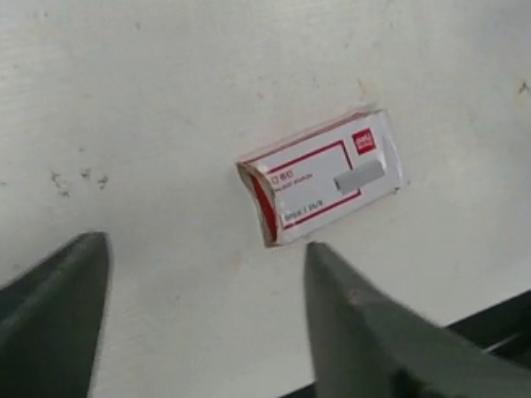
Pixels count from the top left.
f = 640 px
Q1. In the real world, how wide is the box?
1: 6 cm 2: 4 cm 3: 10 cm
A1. 2

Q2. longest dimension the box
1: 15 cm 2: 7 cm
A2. 2

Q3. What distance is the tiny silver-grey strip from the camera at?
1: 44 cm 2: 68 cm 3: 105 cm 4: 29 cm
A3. 4

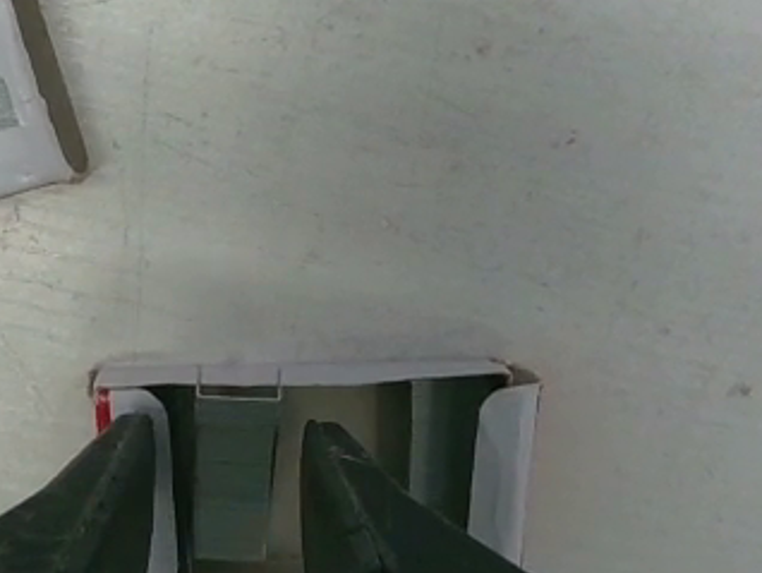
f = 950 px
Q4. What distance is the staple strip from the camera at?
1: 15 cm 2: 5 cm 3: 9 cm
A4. 1

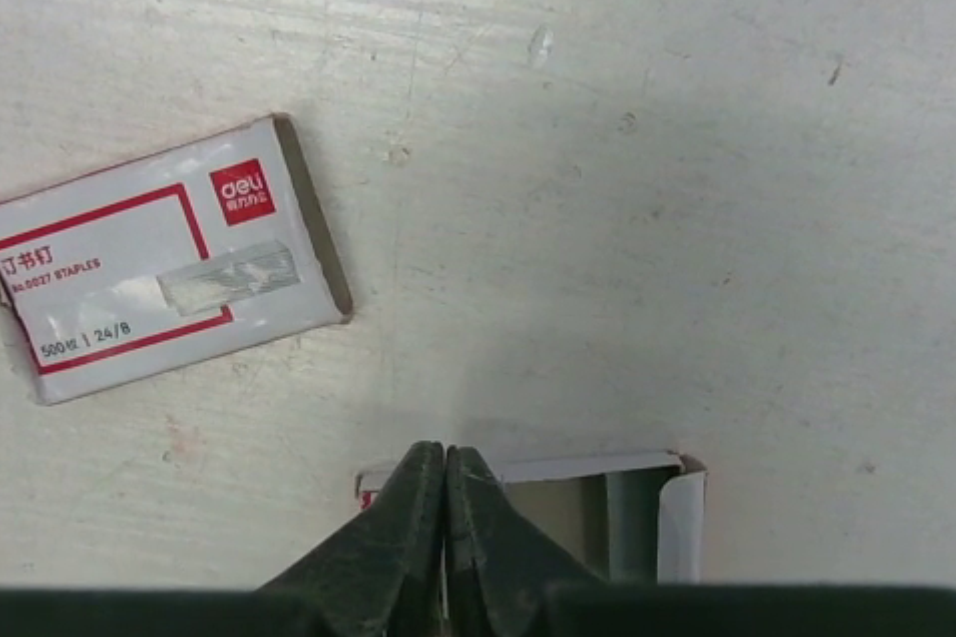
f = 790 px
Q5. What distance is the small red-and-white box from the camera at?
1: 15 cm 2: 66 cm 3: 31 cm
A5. 1

